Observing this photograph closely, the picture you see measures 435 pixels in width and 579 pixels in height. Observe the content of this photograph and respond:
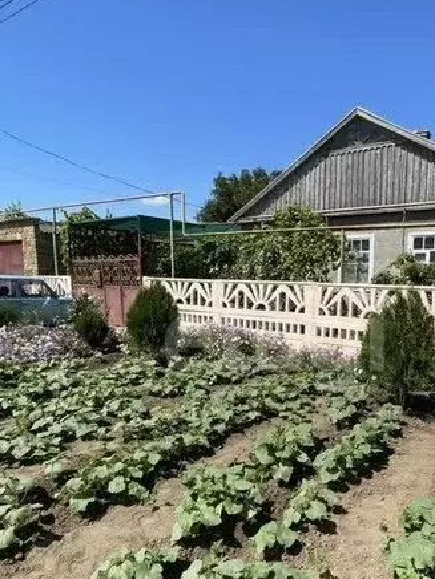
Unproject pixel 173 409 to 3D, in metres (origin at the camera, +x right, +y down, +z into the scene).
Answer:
(-0.45, 1.28, 5.23)

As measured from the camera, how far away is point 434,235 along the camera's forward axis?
41.4 ft

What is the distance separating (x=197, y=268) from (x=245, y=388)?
7163 millimetres

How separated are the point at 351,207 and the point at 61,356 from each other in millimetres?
9891

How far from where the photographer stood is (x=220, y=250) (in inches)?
491

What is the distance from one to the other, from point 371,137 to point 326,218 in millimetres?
2647

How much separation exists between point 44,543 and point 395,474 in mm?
2393

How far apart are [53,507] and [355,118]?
14.6 m

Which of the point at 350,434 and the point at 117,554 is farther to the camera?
the point at 350,434

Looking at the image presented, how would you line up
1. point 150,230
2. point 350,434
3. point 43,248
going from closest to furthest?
1. point 350,434
2. point 150,230
3. point 43,248

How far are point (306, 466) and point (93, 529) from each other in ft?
5.06

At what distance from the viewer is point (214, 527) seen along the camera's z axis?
2775mm

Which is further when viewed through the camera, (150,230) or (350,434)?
(150,230)

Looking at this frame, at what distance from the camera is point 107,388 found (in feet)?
19.8

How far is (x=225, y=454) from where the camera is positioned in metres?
4.02

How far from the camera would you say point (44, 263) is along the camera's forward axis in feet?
57.4

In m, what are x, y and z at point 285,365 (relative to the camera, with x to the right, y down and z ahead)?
(1.00, 1.13, 7.17)

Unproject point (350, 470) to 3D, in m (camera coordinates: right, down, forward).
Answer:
(0.97, 1.32, 3.43)

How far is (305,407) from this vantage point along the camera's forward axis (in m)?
5.08

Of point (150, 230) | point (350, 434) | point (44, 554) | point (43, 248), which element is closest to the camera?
point (44, 554)

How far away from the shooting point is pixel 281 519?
2.89 meters

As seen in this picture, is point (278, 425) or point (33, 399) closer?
point (278, 425)

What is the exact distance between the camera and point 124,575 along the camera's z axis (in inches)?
92.1
